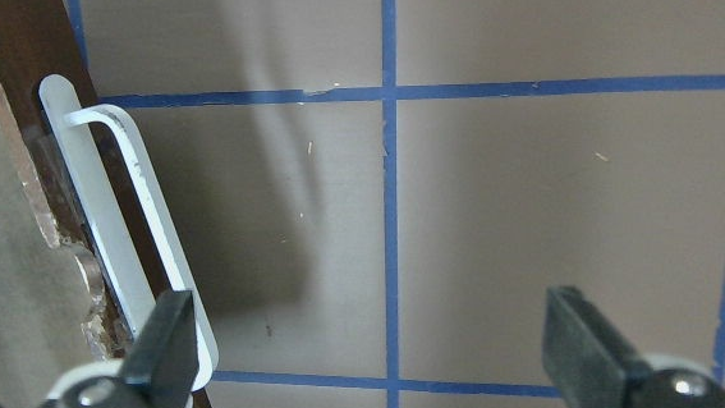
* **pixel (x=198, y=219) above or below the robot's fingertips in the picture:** Above.
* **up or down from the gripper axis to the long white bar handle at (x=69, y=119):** Up.
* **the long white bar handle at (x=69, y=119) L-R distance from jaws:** 5.7 in left.
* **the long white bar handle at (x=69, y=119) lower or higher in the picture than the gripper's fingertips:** Higher.
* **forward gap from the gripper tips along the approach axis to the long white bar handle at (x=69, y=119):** 5.8 in.
